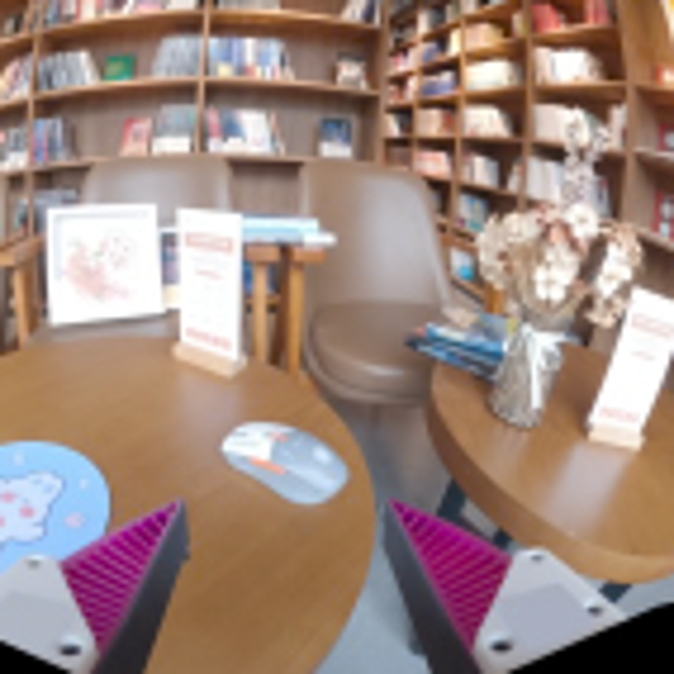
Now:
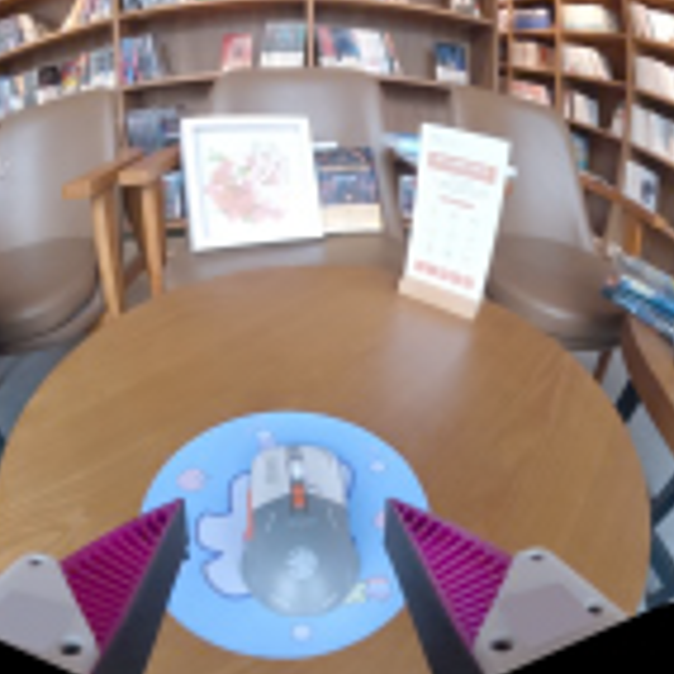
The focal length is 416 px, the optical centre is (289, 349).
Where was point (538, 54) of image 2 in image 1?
[442, 120]
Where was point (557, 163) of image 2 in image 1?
[416, 226]
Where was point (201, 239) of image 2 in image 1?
[58, 315]
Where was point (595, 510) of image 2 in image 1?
[285, 542]
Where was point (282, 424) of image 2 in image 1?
[34, 451]
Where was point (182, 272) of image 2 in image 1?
[39, 343]
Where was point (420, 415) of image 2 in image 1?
[137, 451]
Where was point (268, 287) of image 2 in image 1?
[72, 353]
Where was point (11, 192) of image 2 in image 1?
out of view
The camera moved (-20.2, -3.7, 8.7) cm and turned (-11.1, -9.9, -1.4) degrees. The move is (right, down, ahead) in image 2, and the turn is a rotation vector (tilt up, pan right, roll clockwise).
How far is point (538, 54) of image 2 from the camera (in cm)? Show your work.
Same point in image 1: (442, 120)
Lens distortion: too large to triangulate
Estimated depth ≈ 210.9 cm
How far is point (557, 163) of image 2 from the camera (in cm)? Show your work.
Same point in image 1: (416, 226)
Lens distortion: too large to triangulate
Estimated depth ≈ 94.3 cm
